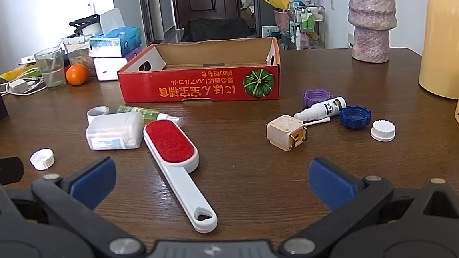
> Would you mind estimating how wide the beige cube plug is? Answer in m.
About 0.055 m
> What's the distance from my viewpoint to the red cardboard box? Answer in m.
About 0.546 m
